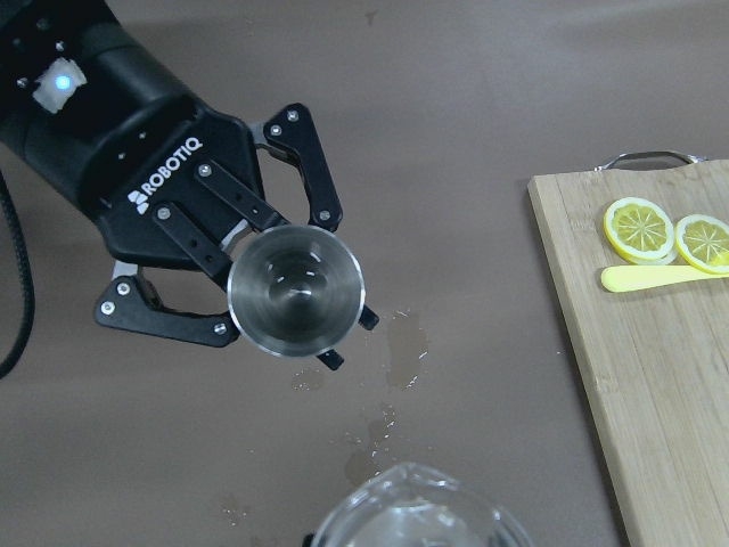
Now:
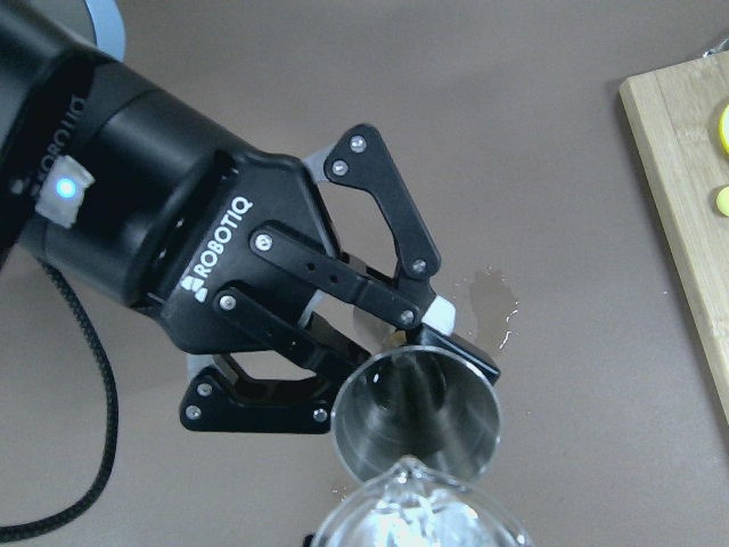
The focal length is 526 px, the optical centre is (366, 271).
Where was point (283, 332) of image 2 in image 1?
[204, 245]
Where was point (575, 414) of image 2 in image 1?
[471, 454]
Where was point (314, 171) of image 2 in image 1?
[256, 135]
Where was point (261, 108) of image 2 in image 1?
hidden
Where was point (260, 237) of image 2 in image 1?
[203, 166]
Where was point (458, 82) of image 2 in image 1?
[399, 162]
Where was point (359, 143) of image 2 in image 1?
[293, 115]
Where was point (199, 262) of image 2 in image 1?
[148, 181]
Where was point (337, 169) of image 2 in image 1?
[274, 131]
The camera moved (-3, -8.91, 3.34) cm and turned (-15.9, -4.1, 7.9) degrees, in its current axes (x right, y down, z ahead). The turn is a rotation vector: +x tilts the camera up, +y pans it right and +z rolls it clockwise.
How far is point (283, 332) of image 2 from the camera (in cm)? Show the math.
Match in image 1: (204, 245)
Lens distortion: small
Corrected for the turn = (204, 245) rotated by (15.9, 4.1, -7.9) degrees = (225, 116)
Disparity in y = 116 - 332 = -216 px
Pixels from centre = 116 - 271 = -155 px
Depth = (focal length * move down - pixels from centre * move ahead) / disparity = (526 * (-8.91) - (-155) * 3.34) / (-216) = (-4686.66 - (-517.7)) / (-216) = -4168.96 / (-216) = 19.3 cm
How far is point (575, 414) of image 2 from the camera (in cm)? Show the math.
Match in image 1: (471, 454)
Lens distortion: small
Corrected for the turn = (471, 454) rotated by (15.9, 4.1, -7.9) degrees = (518, 285)
Disparity in y = 285 - 414 = -129 px
Pixels from centre = 285 - 271 = 14 px
Depth = (focal length * move down - pixels from centre * move ahead) / disparity = (526 * (-8.91) - 14 * 3.34) / (-129) = (-4686.66 - 46.76) / (-129) = -4733.42 / (-129) = 36.7 cm
